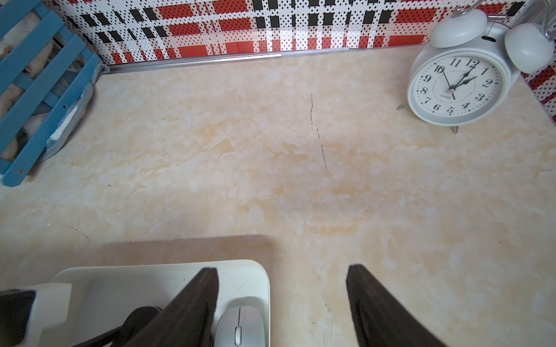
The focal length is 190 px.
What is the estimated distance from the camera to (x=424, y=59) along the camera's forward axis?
0.265 metres

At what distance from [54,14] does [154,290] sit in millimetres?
516

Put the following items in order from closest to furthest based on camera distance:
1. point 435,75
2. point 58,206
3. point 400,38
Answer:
point 435,75 < point 58,206 < point 400,38

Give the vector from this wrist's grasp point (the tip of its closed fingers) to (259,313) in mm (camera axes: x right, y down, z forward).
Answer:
(-22, 101, 128)

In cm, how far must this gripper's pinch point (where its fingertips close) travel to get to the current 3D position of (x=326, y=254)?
17.9

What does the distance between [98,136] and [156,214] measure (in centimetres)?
21.6

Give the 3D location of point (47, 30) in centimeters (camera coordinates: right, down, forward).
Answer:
(-43.0, -24.5, 36.2)

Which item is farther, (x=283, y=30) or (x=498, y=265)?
(x=283, y=30)

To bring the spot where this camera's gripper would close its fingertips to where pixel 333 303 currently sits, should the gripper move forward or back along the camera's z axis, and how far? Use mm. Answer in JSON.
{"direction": "forward", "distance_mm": 137}

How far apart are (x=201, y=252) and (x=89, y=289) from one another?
15.5cm

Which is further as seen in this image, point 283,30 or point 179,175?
point 283,30

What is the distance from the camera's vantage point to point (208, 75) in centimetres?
41.6

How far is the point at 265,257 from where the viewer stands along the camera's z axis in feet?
0.855

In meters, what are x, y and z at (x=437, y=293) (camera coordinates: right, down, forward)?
(0.187, 0.134, 0.227)

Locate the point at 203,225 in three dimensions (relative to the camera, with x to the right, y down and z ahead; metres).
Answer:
(-0.109, 0.074, 0.286)

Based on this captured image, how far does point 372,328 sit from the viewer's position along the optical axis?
0.077 m

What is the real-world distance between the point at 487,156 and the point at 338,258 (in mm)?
266

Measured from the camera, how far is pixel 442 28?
0.753ft

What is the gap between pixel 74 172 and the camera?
1.138ft

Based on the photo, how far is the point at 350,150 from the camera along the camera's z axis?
313 millimetres

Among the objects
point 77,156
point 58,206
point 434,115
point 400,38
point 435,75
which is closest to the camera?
point 435,75

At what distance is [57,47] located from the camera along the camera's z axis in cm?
38.1

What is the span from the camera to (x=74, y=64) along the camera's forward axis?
1.340ft

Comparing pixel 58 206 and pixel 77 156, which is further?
pixel 77 156

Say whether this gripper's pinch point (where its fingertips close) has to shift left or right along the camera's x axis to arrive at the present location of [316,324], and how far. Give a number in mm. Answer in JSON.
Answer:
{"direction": "right", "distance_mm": 44}

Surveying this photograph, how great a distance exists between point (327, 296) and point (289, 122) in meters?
0.253

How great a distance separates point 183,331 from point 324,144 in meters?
0.294
